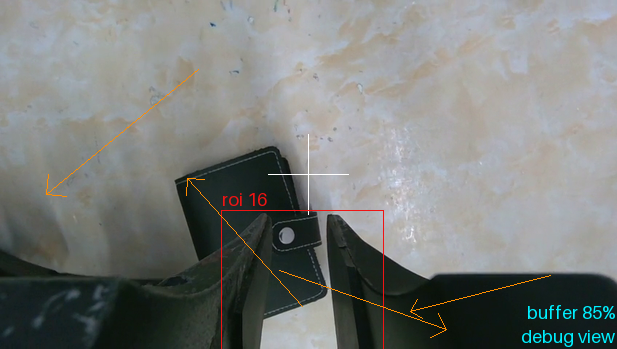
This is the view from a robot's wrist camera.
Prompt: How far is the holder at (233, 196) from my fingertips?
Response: 7.0 cm

